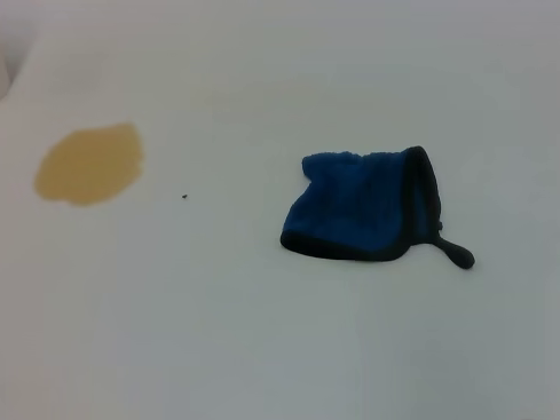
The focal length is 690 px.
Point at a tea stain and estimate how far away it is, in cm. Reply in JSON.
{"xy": [88, 163], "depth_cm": 61.3}
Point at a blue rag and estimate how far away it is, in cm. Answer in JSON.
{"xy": [363, 207], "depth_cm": 58.0}
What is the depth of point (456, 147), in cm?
62.1
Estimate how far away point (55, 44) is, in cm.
69.7
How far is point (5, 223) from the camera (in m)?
0.58
